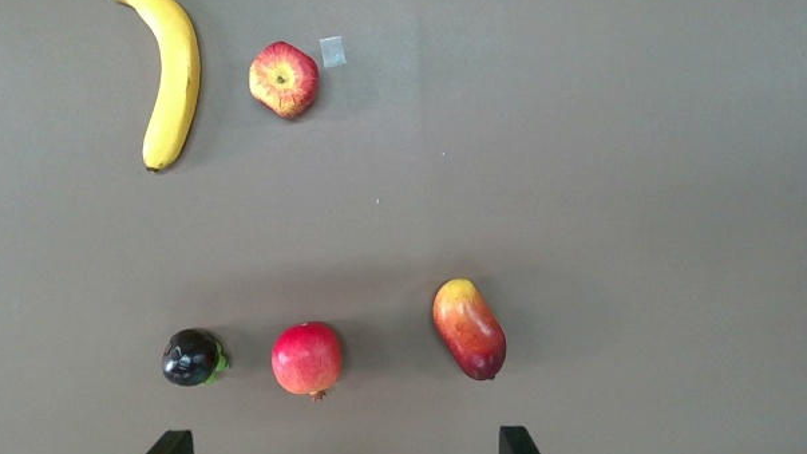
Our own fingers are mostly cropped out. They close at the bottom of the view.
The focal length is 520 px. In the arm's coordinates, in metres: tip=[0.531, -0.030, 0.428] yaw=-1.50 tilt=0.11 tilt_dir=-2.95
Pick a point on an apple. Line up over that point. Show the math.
Apple: at (285, 74)
Where the gripper would land: (368, 226)
Error right in the image ≈ -0.076 m
Error up in the image ≈ 0.160 m
Image right, in the arm's axes = (cos(yaw), sin(yaw)) = (cos(-1.50), sin(-1.50)) = (0.071, -0.997)
Image up, in the arm's axes = (-sin(yaw), cos(yaw)) = (0.997, 0.071)
Move = error right × image right + error up × image up = -0.076 × (0.071, -0.997) + 0.160 × (0.997, 0.071) = (0.154, 0.087) m
Goal = tip + move = (0.531, -0.030) + (0.154, 0.087) = (0.685, 0.057) m
Length of the move = √(0.154² + 0.087²) = 0.177 m
Lined up before moving (within 0.02 m)? 0.177 ≥ 0.02, so no
